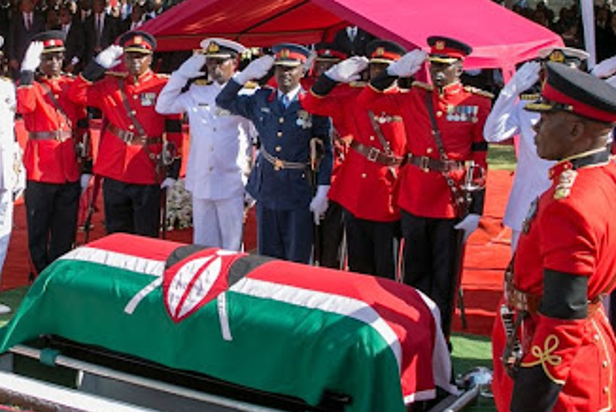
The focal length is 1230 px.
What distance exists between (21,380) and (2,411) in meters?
0.28

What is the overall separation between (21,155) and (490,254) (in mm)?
4003

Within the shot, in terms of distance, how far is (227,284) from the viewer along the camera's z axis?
6099mm

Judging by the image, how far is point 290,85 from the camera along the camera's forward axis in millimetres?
7937

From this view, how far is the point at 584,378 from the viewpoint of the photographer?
3818 millimetres

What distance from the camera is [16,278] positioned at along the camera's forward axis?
354 inches

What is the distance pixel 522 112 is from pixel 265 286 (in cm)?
212

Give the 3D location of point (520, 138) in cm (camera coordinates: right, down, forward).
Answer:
(130, -41, 784)

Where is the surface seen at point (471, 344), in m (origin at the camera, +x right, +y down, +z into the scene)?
(1.00, 0.86, 7.82)

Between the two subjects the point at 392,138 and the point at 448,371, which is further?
the point at 392,138

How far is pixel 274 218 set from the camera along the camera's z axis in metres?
8.26

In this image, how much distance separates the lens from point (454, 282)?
25.3ft

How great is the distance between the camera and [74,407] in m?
6.03

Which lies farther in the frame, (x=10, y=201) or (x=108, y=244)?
(x=10, y=201)

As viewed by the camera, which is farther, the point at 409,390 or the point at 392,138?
the point at 392,138

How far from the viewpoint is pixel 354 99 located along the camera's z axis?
7.66 meters

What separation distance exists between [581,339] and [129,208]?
5.09 m

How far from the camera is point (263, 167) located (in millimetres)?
8141

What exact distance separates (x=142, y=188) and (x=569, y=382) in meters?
4.92

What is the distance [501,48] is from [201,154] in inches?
79.9

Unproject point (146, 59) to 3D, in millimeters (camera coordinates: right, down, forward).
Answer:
(-1082, -984, 8242)
